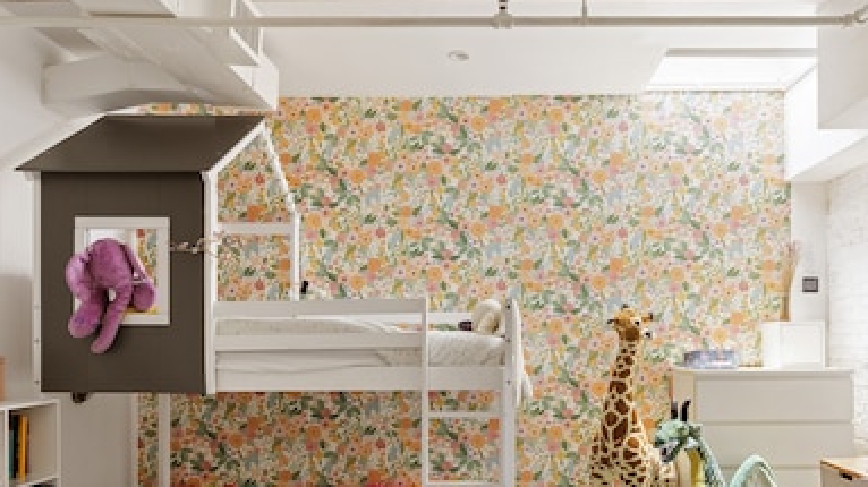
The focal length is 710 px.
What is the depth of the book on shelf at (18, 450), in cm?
328.7
